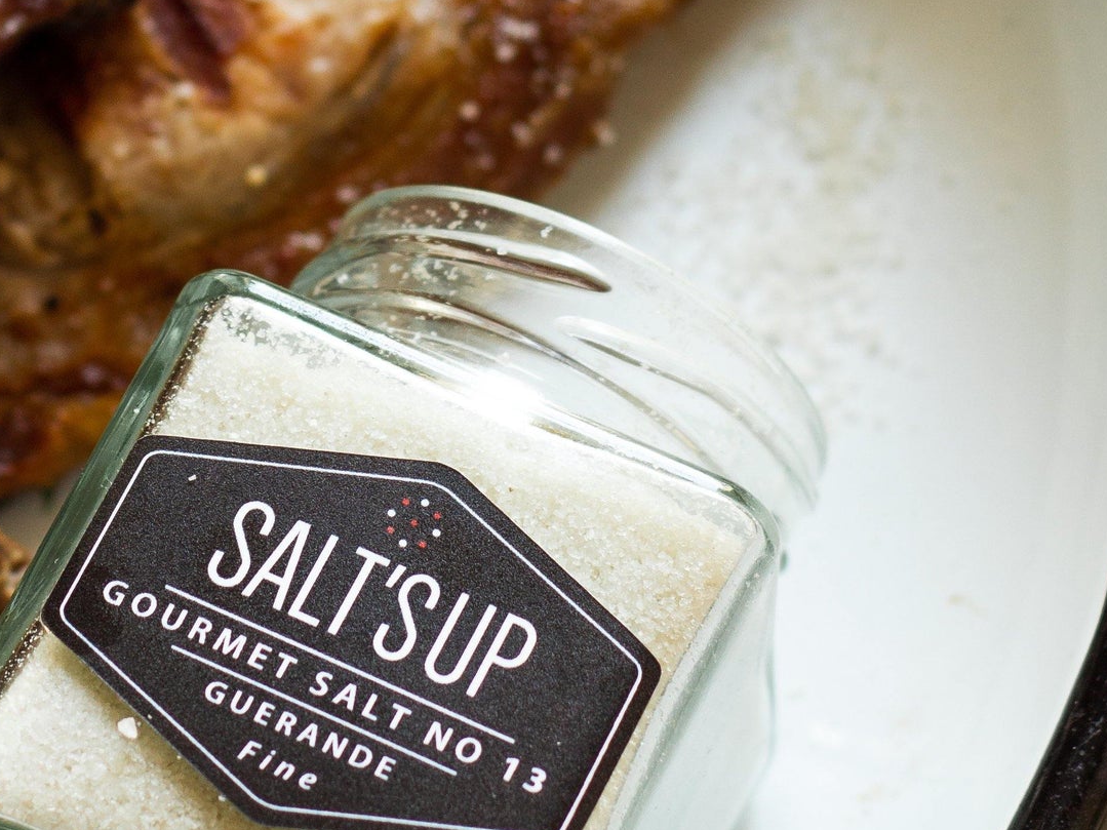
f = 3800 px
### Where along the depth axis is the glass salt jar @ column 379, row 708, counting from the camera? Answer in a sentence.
The estimated depth of the glass salt jar @ column 379, row 708 from the camera is 290 mm.

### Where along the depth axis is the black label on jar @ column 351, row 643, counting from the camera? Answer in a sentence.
The estimated depth of the black label on jar @ column 351, row 643 from the camera is 293 mm.

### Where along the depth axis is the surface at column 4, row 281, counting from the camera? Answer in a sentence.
The estimated depth of the surface at column 4, row 281 from the camera is 346 mm.

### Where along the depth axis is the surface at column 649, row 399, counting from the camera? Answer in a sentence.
The estimated depth of the surface at column 649, row 399 from the camera is 317 mm.

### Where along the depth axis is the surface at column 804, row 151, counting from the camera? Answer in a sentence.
The estimated depth of the surface at column 804, row 151 from the camera is 361 mm.

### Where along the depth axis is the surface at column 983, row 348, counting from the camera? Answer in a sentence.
The estimated depth of the surface at column 983, row 348 from the camera is 348 mm.

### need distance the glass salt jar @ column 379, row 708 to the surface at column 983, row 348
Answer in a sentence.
The segment joining the glass salt jar @ column 379, row 708 and the surface at column 983, row 348 has a length of 85 mm.

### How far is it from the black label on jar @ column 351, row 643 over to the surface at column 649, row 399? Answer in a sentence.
The direct distance between the black label on jar @ column 351, row 643 and the surface at column 649, row 399 works out to 39 mm.

